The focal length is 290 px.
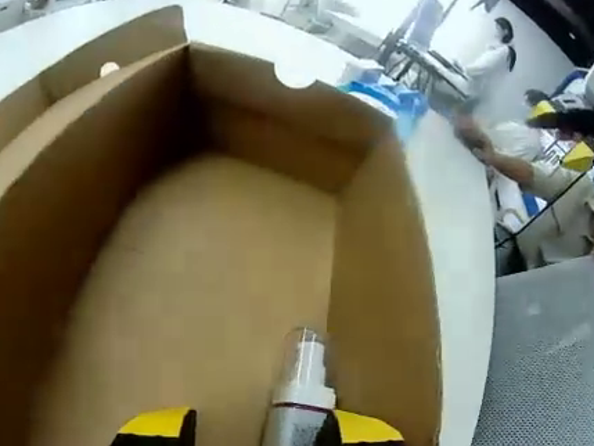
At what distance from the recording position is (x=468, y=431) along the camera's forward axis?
0.166m

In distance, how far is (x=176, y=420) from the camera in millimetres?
75

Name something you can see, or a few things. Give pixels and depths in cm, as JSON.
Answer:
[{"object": "shoe box", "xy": [139, 263], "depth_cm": 14.7}]

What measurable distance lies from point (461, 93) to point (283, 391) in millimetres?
952

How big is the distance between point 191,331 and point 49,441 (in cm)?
10.0

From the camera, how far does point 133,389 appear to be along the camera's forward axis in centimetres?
10.6

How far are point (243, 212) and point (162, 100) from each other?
95 millimetres

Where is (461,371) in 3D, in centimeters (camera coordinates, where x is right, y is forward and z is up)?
(14.7, 19.9, -11.8)

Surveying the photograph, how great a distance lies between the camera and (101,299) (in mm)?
126

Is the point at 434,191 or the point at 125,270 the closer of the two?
the point at 125,270

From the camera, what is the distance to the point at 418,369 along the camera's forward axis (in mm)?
89

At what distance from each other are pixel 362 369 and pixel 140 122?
6.93 inches

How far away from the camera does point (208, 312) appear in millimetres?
147

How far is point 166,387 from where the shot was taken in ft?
0.374

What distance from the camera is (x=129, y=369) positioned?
0.365 ft

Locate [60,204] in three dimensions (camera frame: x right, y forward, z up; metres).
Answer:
(-0.097, 0.092, 0.013)

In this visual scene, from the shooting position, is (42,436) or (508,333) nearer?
(42,436)

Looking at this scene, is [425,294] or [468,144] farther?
[468,144]
